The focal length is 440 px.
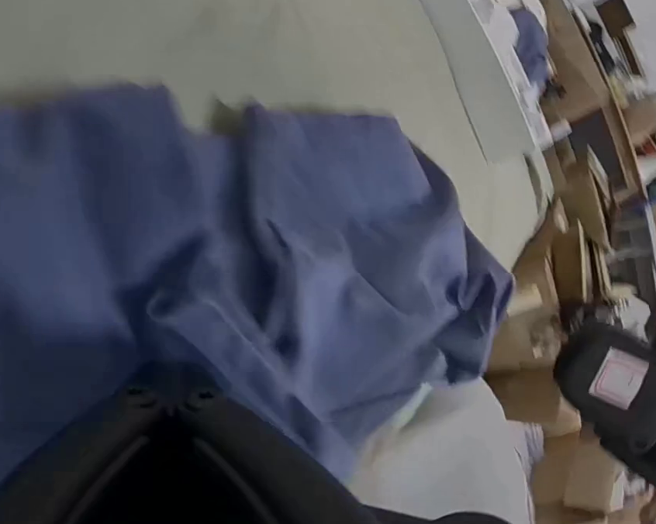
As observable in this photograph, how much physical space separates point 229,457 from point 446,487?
238 mm

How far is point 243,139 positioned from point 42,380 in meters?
0.122

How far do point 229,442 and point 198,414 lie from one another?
1.1cm

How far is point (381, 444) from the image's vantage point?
238 millimetres

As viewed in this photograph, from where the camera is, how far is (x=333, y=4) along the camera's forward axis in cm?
31.5

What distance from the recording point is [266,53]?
0.229m

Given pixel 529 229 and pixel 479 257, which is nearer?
pixel 479 257

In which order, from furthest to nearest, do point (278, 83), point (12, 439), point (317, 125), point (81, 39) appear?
point (278, 83) → point (317, 125) → point (81, 39) → point (12, 439)

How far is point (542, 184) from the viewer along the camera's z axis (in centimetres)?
70.4

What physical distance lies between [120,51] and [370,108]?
195 mm

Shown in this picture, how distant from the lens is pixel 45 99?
12.4 cm

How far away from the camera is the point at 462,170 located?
16.87 inches

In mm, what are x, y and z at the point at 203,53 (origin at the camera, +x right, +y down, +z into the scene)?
(-57, -101, 190)

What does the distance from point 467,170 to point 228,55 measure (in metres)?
0.306

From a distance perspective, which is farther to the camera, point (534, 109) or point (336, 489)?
point (534, 109)

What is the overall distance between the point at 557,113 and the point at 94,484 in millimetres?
1366

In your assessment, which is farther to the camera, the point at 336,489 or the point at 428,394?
the point at 428,394

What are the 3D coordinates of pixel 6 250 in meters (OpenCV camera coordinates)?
(-0.088, 0.000, 0.100)

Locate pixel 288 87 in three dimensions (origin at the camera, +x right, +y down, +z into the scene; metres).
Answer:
(-0.019, -0.098, 0.237)

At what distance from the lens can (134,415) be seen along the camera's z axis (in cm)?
8.2

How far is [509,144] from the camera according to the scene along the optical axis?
49.4 cm

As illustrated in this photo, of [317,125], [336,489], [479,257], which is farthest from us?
[479,257]

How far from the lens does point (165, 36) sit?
174 mm
